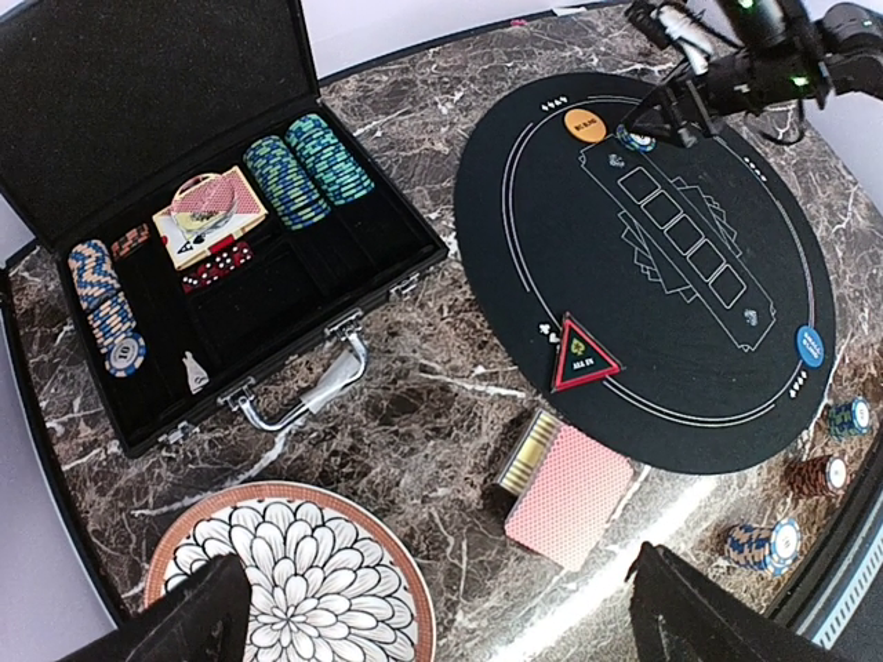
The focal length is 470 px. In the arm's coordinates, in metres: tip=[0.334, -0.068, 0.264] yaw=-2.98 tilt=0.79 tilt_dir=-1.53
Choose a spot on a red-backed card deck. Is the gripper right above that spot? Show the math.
Red-backed card deck: pixel (559, 517)
Spot straight below the gripper: (400, 530)
Gap right in the image ≈ 0.108 m
Gap up in the image ≈ 0.006 m
Image right, in the arm's axes = (cos(yaw), sin(yaw)) = (cos(-2.98), sin(-2.98)) = (-0.987, -0.161)
Image up, in the arm's axes = (-sin(yaw), cos(yaw)) = (0.161, -0.987)
Move = gap right × image right + gap up × image up = 0.108 × (-0.987, -0.161) + 0.006 × (0.161, -0.987) = (-0.106, -0.023) m
New position = tip + move = (0.334, -0.068) + (-0.106, -0.023) = (0.228, -0.091) m
Length of the move = √((-0.106)² + (-0.023)²) = 0.108 m
Lined up (within 0.02 m)? 0.108 ≥ 0.02, so no
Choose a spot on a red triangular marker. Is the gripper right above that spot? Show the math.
Red triangular marker: pixel (584, 362)
Spot straight below the gripper: (400, 530)
Gap right in the image ≈ 0.151 m
Gap up in the image ≈ 0.128 m
Image right, in the arm's axes = (cos(yaw), sin(yaw)) = (cos(-2.98), sin(-2.98)) = (-0.987, -0.161)
Image up, in the arm's axes = (-sin(yaw), cos(yaw)) = (0.161, -0.987)
Move = gap right × image right + gap up × image up = 0.151 × (-0.987, -0.161) + 0.128 × (0.161, -0.987) = (-0.128, -0.151) m
New position = tip + move = (0.334, -0.068) + (-0.128, -0.151) = (0.206, -0.219) m
Length of the move = √((-0.128)² + (-0.151)²) = 0.198 m
Lined up (within 0.02 m)? 0.198 ≥ 0.02, so no
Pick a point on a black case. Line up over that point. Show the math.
Black case: pixel (130, 97)
Spot straight below the gripper: (400, 530)
Gap right in the image ≈ -0.230 m
Gap up in the image ≈ 0.306 m
Image right, in the arm's axes = (cos(yaw), sin(yaw)) = (cos(-2.98), sin(-2.98)) = (-0.987, -0.161)
Image up, in the arm's axes = (-sin(yaw), cos(yaw)) = (0.161, -0.987)
Move = gap right × image right + gap up × image up = -0.230 × (-0.987, -0.161) + 0.306 × (0.161, -0.987) = (0.276, -0.265) m
New position = tip + move = (0.334, -0.068) + (0.276, -0.265) = (0.610, -0.333) m
Length of the move = √(0.276² + (-0.265)²) = 0.383 m
Lined up before moving (within 0.02 m)? 0.383 ≥ 0.02, so no
